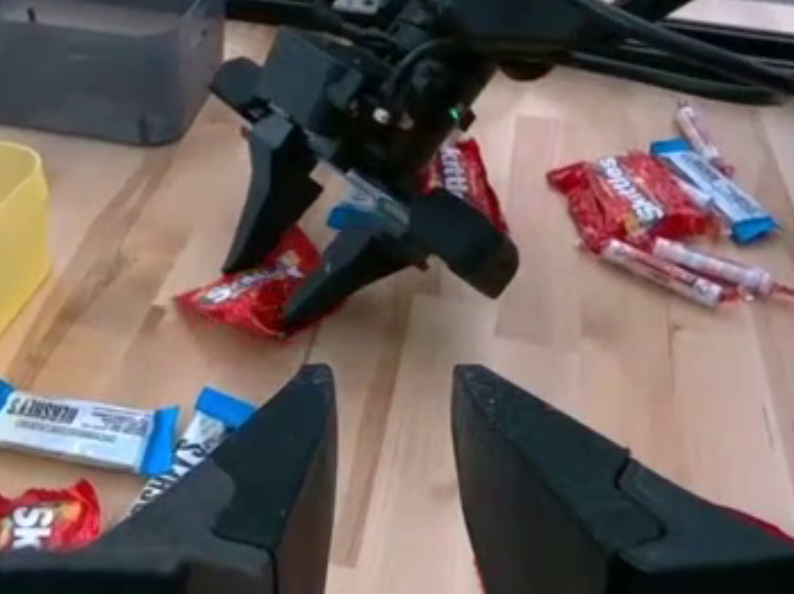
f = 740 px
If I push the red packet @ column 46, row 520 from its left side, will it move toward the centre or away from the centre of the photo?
Toward the centre
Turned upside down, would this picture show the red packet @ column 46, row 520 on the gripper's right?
Yes
